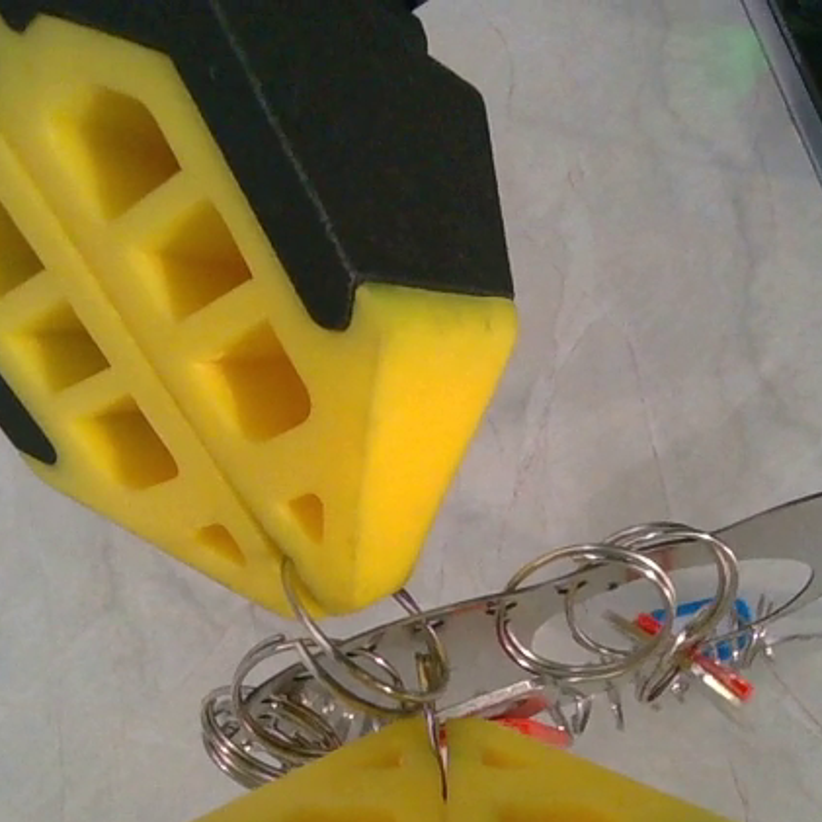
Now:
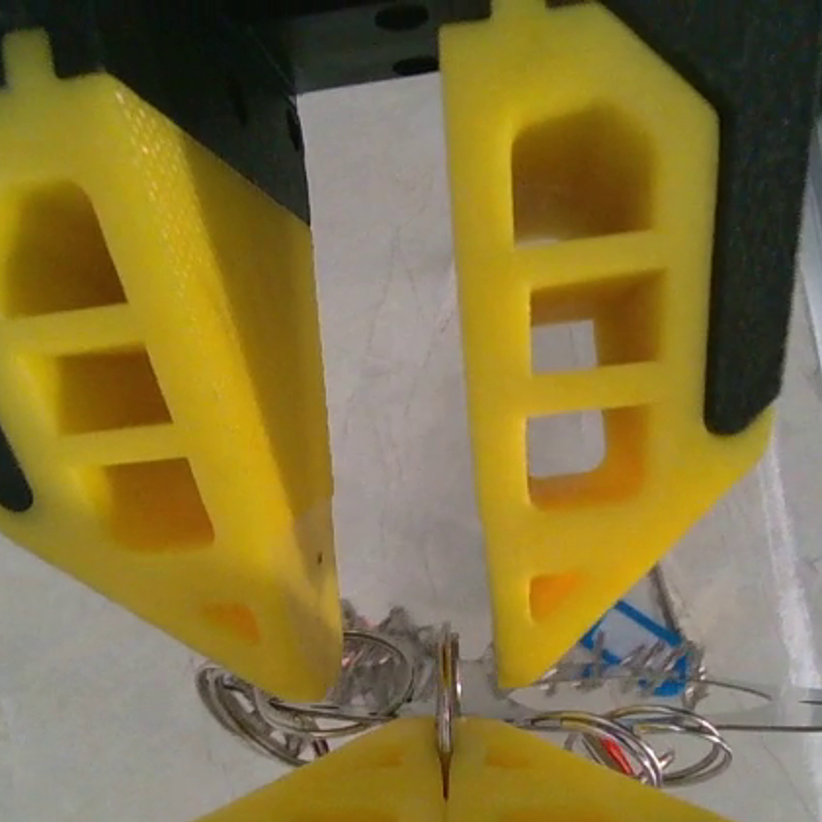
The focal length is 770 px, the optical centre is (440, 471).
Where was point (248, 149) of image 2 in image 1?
moved
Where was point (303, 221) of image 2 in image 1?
moved
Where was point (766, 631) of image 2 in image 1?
out of view
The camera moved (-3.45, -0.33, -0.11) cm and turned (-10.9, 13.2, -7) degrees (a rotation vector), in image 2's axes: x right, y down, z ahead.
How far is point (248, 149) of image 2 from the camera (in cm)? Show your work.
Same point in image 1: it moved, so can't triangulate
Estimated depth ≈ 8.5 cm
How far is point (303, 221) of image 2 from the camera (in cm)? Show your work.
Same point in image 1: it moved, so can't triangulate
Estimated depth ≈ 10.8 cm
